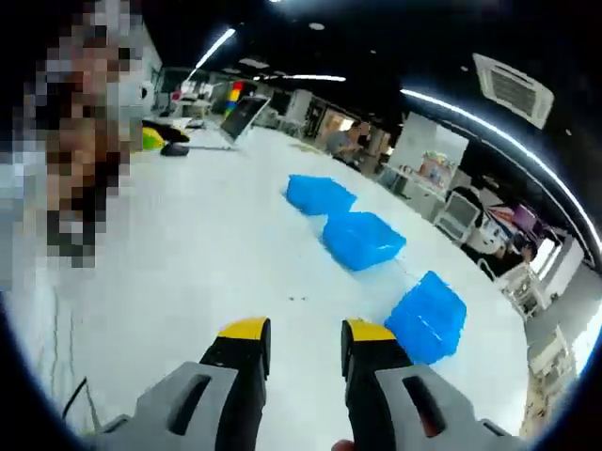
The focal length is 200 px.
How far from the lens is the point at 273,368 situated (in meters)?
0.17

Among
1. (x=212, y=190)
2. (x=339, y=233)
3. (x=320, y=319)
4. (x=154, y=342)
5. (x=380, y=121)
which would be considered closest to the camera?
(x=154, y=342)

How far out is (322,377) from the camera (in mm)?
175

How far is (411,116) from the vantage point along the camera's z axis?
148.29 inches

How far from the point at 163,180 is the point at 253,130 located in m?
1.17

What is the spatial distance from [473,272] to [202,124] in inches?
63.67

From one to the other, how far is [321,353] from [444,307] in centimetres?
29.3

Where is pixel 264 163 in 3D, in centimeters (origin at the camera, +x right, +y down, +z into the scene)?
(-15.3, -24.4, 72.3)

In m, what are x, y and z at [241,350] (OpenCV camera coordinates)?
(-0.027, 0.052, 0.069)

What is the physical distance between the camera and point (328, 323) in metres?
0.24

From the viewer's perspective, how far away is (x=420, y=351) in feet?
0.70

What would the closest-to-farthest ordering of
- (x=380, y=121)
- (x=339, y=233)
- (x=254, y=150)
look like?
(x=339, y=233), (x=254, y=150), (x=380, y=121)

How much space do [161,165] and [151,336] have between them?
1.575ft

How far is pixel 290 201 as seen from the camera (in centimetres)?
50.7

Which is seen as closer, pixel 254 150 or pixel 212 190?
pixel 212 190

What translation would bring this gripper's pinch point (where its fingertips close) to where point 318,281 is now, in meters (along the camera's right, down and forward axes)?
(0.009, 0.029, 0.176)

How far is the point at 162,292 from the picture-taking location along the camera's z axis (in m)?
0.18

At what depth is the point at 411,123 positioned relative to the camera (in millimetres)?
3809

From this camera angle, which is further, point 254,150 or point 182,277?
point 254,150

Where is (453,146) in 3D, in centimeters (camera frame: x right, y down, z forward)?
(283.8, -155.3, 280.0)

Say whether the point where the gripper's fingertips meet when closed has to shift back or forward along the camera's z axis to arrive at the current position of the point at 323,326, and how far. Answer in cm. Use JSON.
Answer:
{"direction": "forward", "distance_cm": 10.7}

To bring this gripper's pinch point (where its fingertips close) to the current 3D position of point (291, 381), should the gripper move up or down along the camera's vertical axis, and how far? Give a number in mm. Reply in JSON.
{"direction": "down", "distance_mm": 104}

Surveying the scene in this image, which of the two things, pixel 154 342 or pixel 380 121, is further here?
pixel 380 121

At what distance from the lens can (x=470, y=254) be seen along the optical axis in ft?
5.23

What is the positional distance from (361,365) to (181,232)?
310 millimetres

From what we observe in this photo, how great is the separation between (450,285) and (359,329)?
532mm

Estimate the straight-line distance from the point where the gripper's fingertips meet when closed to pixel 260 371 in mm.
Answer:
71
